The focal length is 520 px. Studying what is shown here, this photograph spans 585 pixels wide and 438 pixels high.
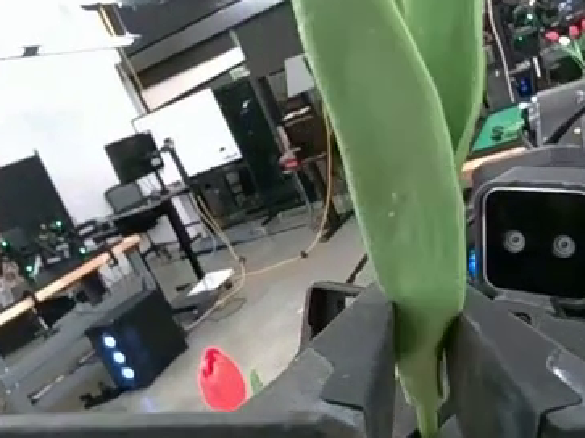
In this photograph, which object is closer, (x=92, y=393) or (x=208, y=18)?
(x=92, y=393)

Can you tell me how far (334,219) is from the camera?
515.8 centimetres

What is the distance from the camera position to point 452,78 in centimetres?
8.9

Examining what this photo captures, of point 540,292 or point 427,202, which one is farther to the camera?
point 540,292

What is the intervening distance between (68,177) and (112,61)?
1.34 metres

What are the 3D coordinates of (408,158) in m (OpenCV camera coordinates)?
(0.019, -0.010, 0.084)

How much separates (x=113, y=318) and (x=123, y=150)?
4.021 ft

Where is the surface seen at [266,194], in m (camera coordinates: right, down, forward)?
(-0.248, -0.263, 5.589)

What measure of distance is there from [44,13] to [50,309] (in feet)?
8.47

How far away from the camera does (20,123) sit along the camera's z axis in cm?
463.5

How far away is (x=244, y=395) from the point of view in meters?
0.39

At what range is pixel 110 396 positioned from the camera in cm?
355.5

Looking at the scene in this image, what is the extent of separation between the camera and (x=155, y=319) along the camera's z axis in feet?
11.97

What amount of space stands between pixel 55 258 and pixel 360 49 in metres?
4.00

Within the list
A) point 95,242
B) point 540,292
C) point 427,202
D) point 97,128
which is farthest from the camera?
point 97,128

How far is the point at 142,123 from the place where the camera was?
18.205 ft

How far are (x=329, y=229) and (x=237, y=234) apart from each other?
121.9cm

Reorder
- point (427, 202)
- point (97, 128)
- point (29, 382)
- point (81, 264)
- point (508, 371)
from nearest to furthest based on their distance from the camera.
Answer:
point (508, 371) < point (427, 202) < point (29, 382) < point (81, 264) < point (97, 128)

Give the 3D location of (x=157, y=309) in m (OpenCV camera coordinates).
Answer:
(-0.889, 0.611, 3.676)

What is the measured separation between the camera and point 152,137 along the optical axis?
414.0 centimetres

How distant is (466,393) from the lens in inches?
3.31

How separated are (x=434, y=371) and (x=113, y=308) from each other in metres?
3.78
